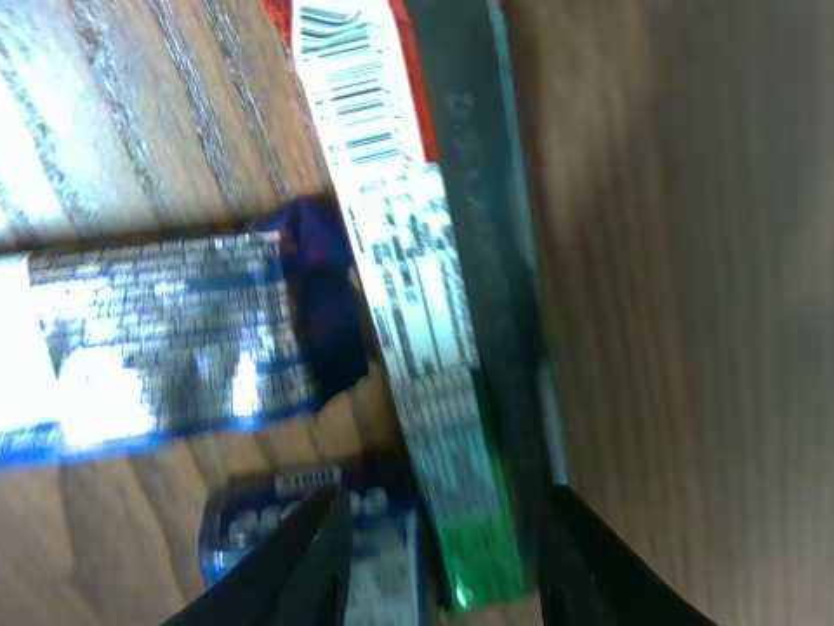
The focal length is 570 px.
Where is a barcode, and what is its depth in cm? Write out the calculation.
Position in the image: (357, 98)
Edge pixels: (312, 92), (386, 72)
Apparent span = √((386 − 312)² + (92 − 72)²) = 77 px
Actual span ≈ 1.1 cm
Depth = focal length × actual span / apparent span = 570 × 1.1 / 77 = 8.1 cm
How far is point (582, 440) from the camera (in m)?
0.136
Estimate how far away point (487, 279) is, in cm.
9.5
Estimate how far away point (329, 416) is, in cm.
11.8
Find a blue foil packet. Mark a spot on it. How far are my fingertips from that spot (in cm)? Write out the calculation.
Where the fingertips would meet: pixel (434, 513), depth ≈ 9.5 cm
Blue foil packet: pixel (66, 355), depth ≈ 8.3 cm
Forward = object depth − fingertip depth = 8.3 − 9.5 = -1.2 cm
Right of the fingertips ≈ -5.5 cm
Down from the fingertips ≈ -2.8 cm
Distance = √(forward² + right² + down²) = √((-1.2)² + (-5.5)² + (-2.8)²) = 6.3 cm
